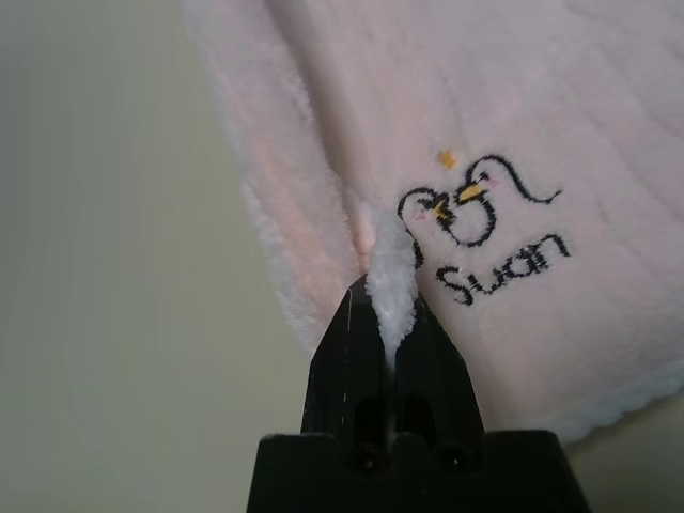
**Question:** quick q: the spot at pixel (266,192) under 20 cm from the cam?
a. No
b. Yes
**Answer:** b. Yes

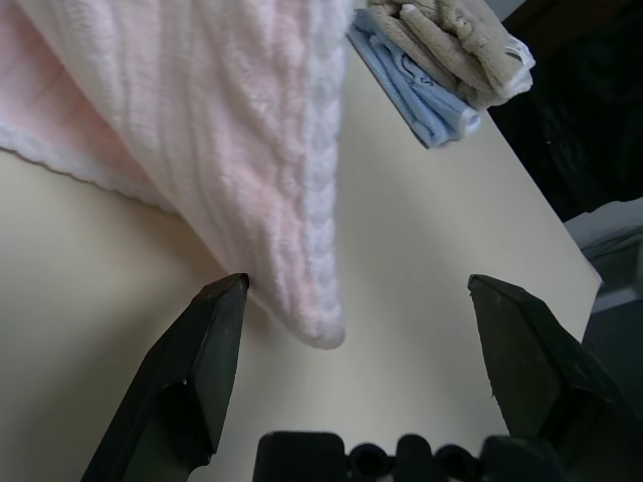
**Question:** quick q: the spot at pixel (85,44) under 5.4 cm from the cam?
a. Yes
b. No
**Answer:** b. No

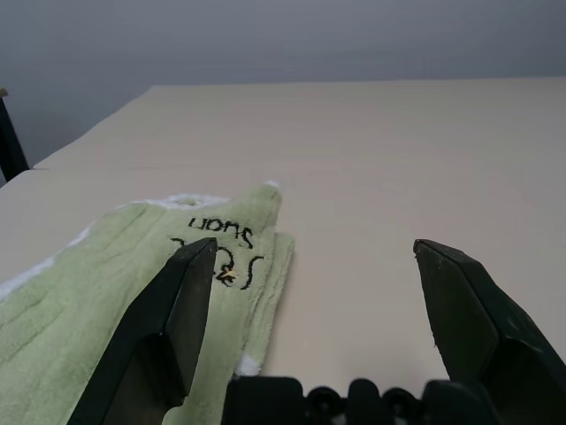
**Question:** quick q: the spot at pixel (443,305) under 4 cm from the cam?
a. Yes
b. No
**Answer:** b. No

